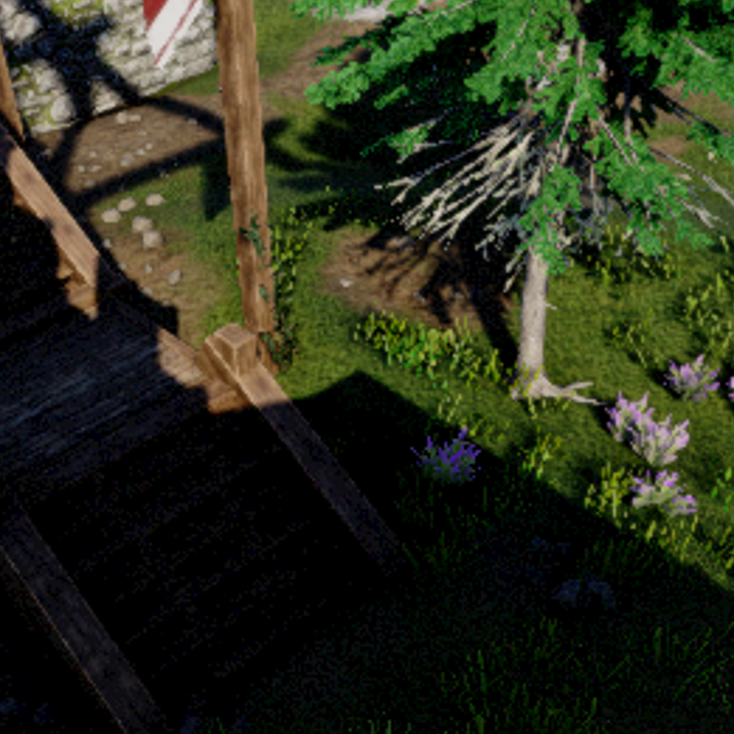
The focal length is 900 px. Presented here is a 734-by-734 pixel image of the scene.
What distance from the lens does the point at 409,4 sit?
31.9 feet

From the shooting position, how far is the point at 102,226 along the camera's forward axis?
51.3 ft

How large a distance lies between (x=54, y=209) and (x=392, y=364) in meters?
4.79

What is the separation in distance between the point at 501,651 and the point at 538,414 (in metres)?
4.56

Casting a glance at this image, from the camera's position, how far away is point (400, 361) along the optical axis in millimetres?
11695

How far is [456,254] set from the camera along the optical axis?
15189 mm

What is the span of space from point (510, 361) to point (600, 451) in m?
2.17

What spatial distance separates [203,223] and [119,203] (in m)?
2.09

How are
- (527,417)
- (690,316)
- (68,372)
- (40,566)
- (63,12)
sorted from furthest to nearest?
1. (63,12)
2. (690,316)
3. (527,417)
4. (68,372)
5. (40,566)

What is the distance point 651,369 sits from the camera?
1296cm

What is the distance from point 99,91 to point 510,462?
50.5 ft

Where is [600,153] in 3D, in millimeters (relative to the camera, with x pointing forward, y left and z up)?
(9944, -2231, 2051)

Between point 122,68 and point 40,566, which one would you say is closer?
point 40,566

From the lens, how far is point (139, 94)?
22332mm

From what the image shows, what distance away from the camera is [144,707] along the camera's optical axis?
7.42m

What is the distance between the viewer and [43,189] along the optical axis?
11.6 meters

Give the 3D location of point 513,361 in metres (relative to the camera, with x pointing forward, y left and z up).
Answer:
(13.06, -1.91, -0.01)

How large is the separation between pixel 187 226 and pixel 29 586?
855 cm

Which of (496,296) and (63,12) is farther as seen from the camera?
(63,12)

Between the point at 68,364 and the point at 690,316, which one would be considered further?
the point at 690,316

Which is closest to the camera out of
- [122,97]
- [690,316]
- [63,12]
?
[690,316]

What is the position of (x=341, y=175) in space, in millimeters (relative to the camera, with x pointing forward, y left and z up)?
(18475, 650, 3615)

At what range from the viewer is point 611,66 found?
33.2 feet
